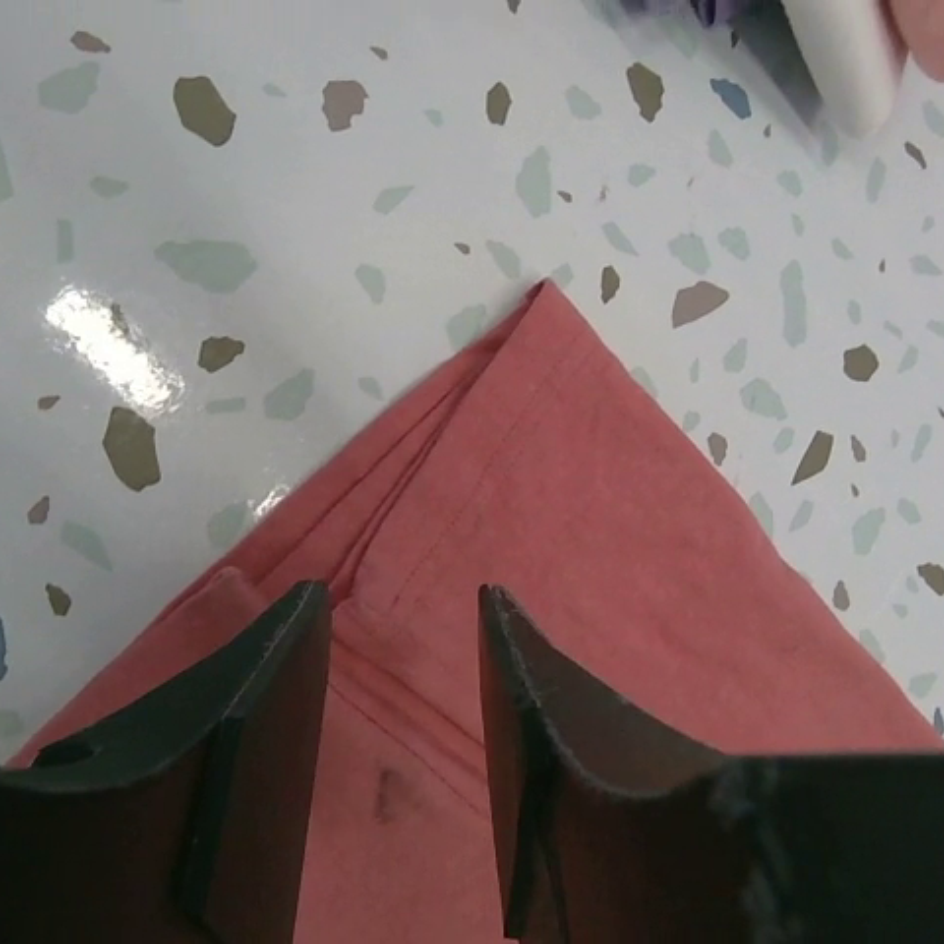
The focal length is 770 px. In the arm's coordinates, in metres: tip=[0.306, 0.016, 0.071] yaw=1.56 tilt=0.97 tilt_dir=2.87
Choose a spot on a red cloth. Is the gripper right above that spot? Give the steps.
Red cloth: pixel (530, 471)
Where the gripper would land: (323, 586)
Gap right in the picture: about 0.063 m
Gap up in the picture: about 0.034 m
Picture right, in the arm's axes = (cos(yaw), sin(yaw)) = (cos(1.56), sin(1.56)) = (0.011, 1.000)
Picture up, in the arm's axes = (-sin(yaw), cos(yaw)) = (-1.000, 0.011)
Move = gap right * picture right + gap up * picture up = 0.063 * (0.011, 1.000) + 0.034 * (-1.000, 0.011) = (-0.033, 0.063) m
New position = tip + move = (0.306, 0.016) + (-0.033, 0.063) = (0.273, 0.079) m
Length of the move = sqrt((-0.033)^2 + 0.063^2) = 0.071 m
Lined up (within 0.02 m)? 0.071 >= 0.02, so no
